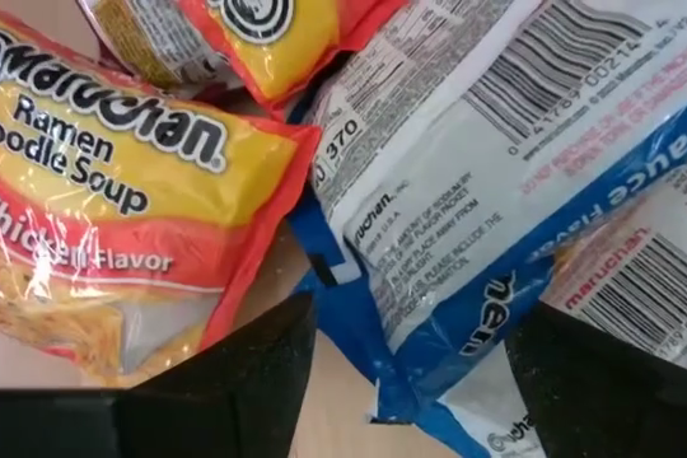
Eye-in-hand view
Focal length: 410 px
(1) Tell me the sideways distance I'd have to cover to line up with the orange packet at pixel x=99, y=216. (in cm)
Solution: About 9.4 cm to the left, I think.
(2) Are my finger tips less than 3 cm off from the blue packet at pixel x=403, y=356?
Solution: yes
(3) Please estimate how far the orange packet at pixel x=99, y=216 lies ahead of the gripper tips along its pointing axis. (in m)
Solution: 0.024 m along the approach axis.
